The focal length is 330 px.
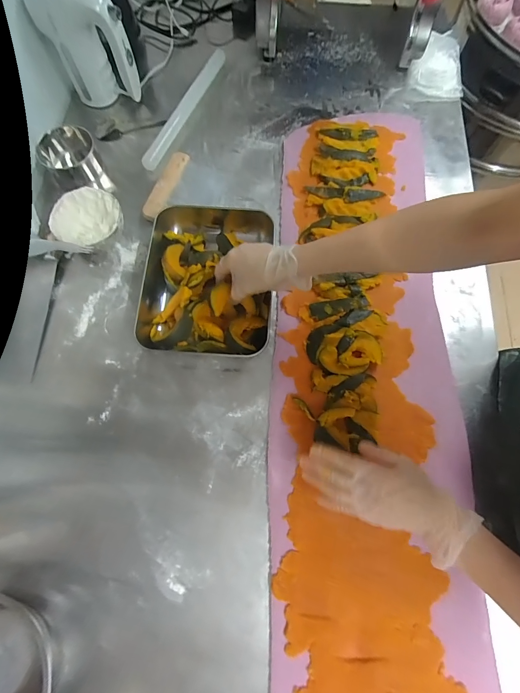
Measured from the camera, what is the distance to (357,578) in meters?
0.419

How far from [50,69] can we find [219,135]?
1.080ft

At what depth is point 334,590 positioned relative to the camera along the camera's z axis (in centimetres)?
41.6

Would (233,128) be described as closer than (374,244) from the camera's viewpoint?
No

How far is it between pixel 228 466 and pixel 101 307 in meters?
0.322

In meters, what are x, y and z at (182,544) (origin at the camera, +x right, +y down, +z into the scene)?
(-0.103, 0.261, 0.438)

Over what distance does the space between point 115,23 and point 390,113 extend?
518mm

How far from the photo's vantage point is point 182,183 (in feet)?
1.972

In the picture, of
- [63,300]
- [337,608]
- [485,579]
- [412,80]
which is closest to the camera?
[485,579]

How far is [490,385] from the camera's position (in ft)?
1.648

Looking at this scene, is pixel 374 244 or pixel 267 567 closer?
pixel 374 244

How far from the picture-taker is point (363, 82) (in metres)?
0.698

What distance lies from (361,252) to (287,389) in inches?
8.62

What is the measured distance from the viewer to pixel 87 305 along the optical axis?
1.760 feet

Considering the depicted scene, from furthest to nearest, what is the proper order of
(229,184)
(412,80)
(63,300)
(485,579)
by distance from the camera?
1. (412,80)
2. (229,184)
3. (63,300)
4. (485,579)

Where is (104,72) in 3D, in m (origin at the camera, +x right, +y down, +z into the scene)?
(-0.295, -0.519, 0.629)

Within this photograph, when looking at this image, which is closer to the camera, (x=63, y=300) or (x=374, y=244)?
(x=374, y=244)

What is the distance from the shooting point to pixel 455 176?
1.988 ft

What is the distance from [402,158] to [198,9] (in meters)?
0.585

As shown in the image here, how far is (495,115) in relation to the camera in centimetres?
81.1

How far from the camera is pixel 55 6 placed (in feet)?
1.666

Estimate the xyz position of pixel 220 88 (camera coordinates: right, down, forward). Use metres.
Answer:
(-0.083, -0.542, 0.697)

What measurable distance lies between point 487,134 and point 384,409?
2.922 ft
